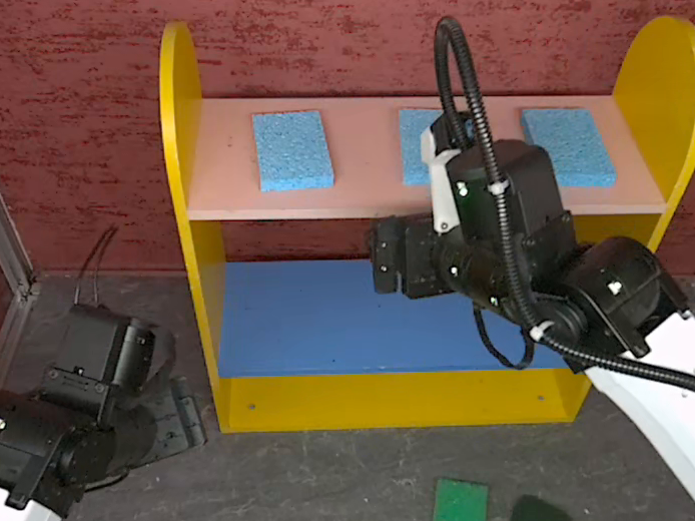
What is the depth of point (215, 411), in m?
1.002
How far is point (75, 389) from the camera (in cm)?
51.6
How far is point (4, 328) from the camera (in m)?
1.234
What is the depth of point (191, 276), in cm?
79.7
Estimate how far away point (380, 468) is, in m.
1.008
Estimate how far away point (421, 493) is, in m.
0.986
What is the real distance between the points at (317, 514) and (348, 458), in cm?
9.5
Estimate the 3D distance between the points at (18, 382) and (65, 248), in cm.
25.8
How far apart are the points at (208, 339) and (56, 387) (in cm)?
36.4
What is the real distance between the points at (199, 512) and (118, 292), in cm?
44.4
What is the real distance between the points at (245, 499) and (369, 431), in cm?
20.3
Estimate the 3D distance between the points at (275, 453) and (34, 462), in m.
0.591
